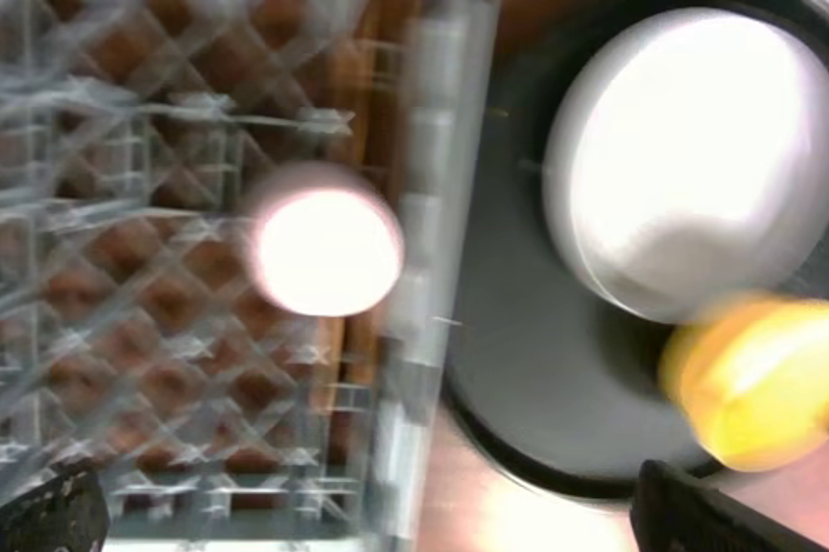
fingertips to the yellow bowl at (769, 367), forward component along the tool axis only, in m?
0.211 meters
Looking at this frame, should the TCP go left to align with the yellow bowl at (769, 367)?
no
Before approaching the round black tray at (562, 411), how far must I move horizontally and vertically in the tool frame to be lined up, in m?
right by 0.136 meters, then down by 0.170 meters
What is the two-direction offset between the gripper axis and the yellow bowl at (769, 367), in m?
right by 0.247 meters, then down by 0.112 meters
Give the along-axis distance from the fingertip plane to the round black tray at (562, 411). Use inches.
9.6 inches
